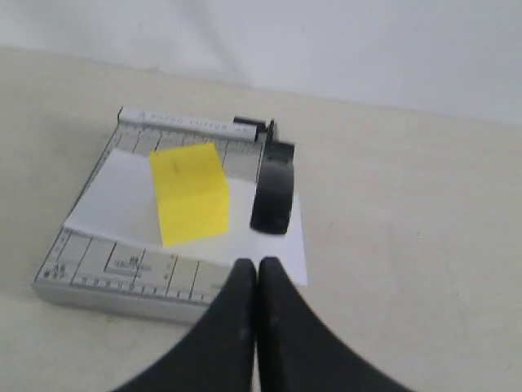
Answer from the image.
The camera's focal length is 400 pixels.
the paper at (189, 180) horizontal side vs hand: left
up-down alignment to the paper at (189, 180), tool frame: 0.053 m down
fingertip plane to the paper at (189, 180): 0.229 m
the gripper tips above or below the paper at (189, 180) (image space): below
